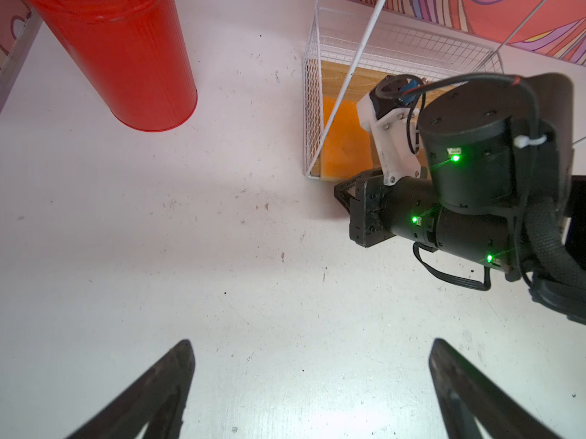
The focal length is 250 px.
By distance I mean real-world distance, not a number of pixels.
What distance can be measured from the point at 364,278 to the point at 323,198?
0.11 meters

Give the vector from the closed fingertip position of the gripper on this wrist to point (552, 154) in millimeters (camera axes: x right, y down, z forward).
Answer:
(119, -79, 14)

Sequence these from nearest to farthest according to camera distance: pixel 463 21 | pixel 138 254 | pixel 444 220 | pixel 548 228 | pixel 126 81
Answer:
1. pixel 548 228
2. pixel 444 220
3. pixel 126 81
4. pixel 138 254
5. pixel 463 21

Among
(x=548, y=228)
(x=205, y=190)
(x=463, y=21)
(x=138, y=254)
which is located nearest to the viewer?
(x=548, y=228)

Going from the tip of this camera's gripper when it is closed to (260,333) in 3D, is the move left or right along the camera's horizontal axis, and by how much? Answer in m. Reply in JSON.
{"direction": "left", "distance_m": 0.041}

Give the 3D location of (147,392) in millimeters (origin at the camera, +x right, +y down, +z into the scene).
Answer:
(-41, 46, 74)

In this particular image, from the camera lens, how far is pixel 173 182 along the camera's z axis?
31.0cm

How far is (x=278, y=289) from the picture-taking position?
29.2 centimetres

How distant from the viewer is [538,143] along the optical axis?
0.358ft

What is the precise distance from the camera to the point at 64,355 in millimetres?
247

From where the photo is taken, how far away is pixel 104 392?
0.799 feet

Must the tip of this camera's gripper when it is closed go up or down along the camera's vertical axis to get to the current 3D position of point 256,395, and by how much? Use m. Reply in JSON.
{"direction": "down", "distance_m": 0.120}

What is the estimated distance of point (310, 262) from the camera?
30.6 centimetres

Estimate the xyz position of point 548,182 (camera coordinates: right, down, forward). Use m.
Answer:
(0.134, -0.018, 0.118)

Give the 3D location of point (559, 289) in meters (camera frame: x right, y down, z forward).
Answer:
(0.148, 0.036, 0.126)

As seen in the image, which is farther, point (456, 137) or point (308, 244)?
point (308, 244)

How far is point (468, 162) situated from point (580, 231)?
81 mm

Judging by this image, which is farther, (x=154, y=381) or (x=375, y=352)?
(x=375, y=352)

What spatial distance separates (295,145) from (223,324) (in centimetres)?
23.2

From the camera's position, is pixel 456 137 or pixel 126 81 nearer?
pixel 456 137

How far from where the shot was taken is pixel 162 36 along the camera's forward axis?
9.30 inches

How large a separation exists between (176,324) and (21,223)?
0.19 meters

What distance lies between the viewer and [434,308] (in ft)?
1.03

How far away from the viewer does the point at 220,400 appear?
0.26m

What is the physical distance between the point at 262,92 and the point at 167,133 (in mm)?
143

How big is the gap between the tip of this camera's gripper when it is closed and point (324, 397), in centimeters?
21.9

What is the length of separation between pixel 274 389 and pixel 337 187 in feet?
0.76
